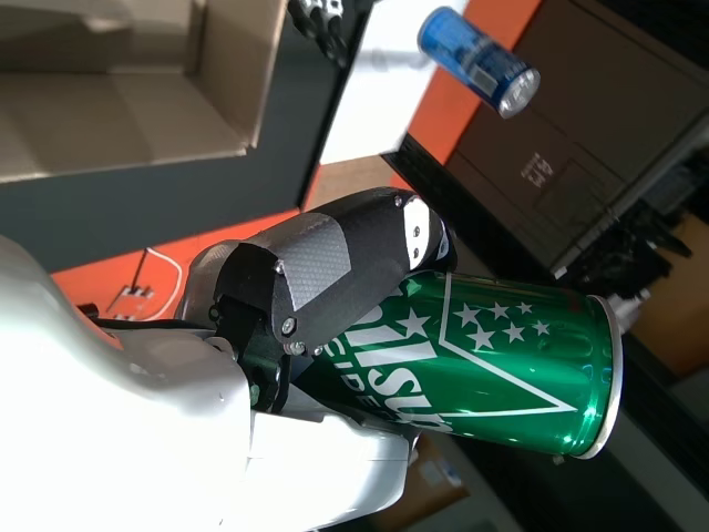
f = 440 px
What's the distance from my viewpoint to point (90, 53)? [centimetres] 27.7
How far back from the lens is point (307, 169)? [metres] 0.520
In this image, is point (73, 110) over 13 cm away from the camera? Yes.
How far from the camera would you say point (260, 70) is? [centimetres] 27.3
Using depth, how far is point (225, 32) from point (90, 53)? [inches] 3.4
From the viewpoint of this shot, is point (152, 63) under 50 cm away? Yes.
